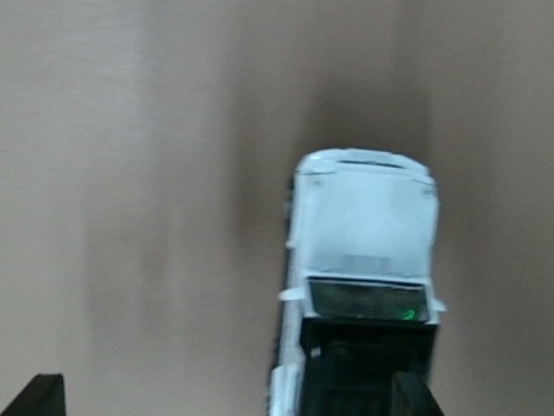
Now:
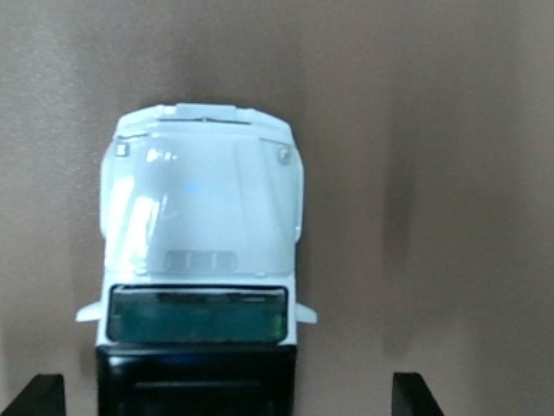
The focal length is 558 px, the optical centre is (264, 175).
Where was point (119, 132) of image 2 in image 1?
[311, 167]
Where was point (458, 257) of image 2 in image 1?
[538, 271]
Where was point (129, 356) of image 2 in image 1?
[325, 325]
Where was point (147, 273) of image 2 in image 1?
[331, 269]
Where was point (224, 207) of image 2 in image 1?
[384, 226]
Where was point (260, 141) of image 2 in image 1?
[411, 181]
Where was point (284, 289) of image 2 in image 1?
[424, 286]
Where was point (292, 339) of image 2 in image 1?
[434, 321]
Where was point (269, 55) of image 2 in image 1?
[412, 114]
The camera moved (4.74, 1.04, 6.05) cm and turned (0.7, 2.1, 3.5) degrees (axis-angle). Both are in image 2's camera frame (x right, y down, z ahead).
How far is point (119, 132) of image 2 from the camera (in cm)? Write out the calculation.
In image 1: (311, 167)
Lens distortion: small
Without the rotation = (311, 167) rotated by (-0.7, -2.1, -3.5) degrees = (290, 172)
Parallax in x = 290 - 119 = 171 px
Pixels from centre = 290 - 264 = 26 px
Depth = (focal length · move right - pixels from centre · move ahead) / parallax = (558 · 4.74 - 26 · 6.05) / 171 = (2644.92 - 157.3) / 171 = 2487.62 / 171 = 14.5 cm
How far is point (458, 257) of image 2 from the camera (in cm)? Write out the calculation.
In image 1: (538, 271)
Lens distortion: small
Without the rotation = (538, 271) rotated by (-0.7, -2.1, -3.5) degrees = (519, 260)
Parallax in x = 519 - 458 = 61 px
Pixels from centre = 519 - 264 = 255 px
Depth = (focal length · move right - pixels from centre · move ahead) / parallax = (558 · 4.74 - 255 · 6.05) / 61 = (2644.92 - 1542.75) / 61 = 1102.17 / 61 = 18.1 cm
